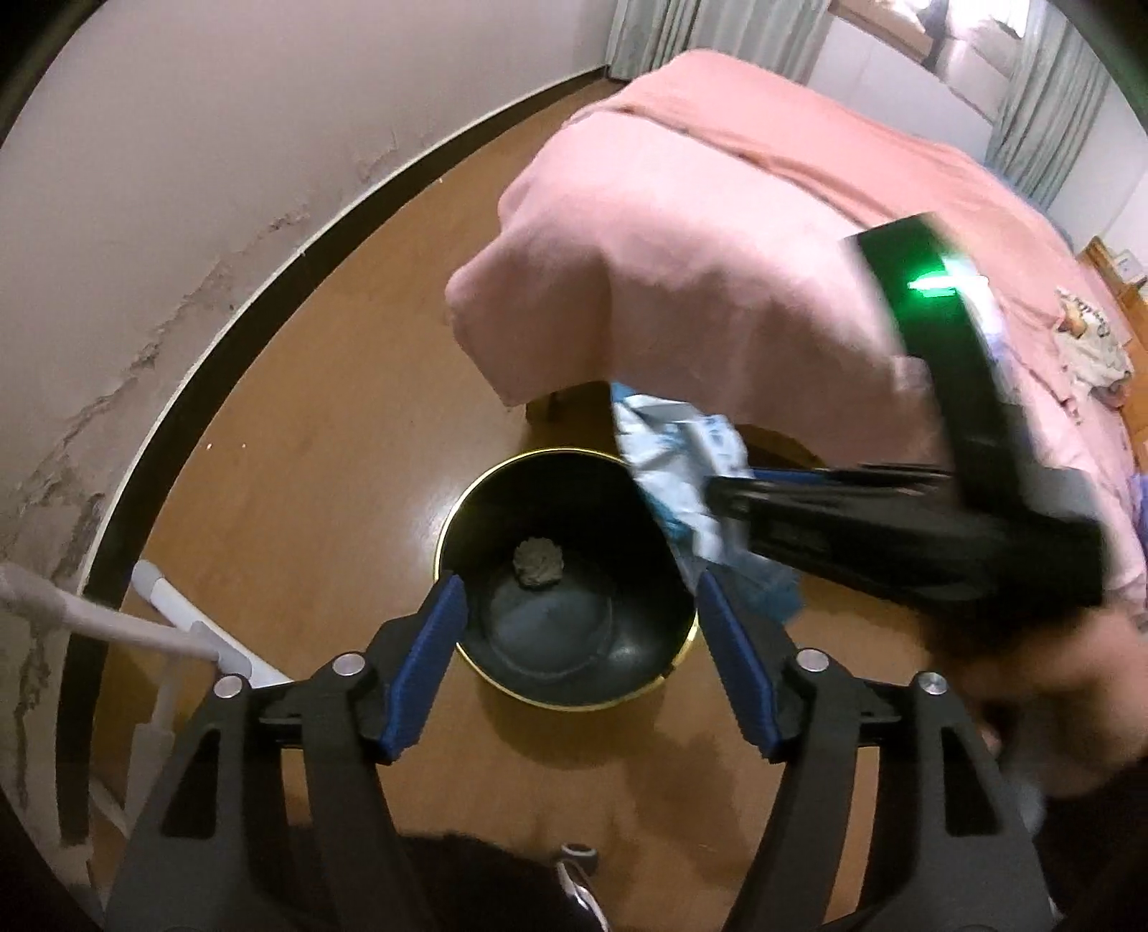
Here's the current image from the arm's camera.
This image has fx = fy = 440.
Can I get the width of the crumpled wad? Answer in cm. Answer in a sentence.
I'd estimate 6.6 centimetres.

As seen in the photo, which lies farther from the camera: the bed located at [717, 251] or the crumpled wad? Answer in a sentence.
The crumpled wad lies farther out.

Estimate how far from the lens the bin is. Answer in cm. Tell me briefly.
55.6 centimetres.

